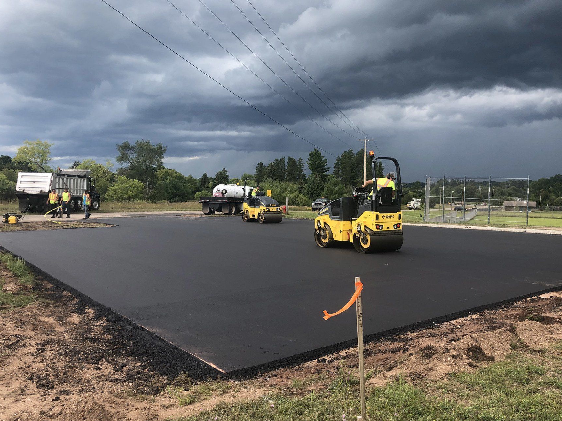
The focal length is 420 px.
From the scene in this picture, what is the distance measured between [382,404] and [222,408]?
1.34 metres

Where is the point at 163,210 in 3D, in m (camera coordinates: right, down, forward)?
(-13.10, -0.01, 47.18)

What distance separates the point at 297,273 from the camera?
9519 millimetres

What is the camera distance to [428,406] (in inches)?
135

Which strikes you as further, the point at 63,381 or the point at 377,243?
the point at 377,243

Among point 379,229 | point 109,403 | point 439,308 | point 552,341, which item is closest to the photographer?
point 109,403

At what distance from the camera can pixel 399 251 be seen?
13.2 m

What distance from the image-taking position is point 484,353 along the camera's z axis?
4.72 m

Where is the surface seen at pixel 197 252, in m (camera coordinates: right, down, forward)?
(-2.53, 1.28, 12.71)

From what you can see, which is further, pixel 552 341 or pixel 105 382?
pixel 552 341

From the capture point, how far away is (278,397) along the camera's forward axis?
3.71 metres

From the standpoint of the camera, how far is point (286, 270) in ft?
32.7

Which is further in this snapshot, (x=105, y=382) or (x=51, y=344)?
(x=51, y=344)

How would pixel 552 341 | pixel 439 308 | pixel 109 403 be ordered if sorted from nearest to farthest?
pixel 109 403, pixel 552 341, pixel 439 308

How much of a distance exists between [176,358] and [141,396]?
34.7 inches

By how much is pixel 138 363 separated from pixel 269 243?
1060cm

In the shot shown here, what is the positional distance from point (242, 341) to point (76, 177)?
33868 millimetres

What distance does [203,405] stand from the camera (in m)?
3.63

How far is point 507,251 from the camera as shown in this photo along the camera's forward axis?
526 inches

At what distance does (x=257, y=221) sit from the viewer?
2650 cm

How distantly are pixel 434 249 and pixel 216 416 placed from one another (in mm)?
11864

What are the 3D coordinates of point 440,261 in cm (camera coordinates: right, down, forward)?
(435, 141, 1139)

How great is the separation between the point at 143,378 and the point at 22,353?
5.75 ft
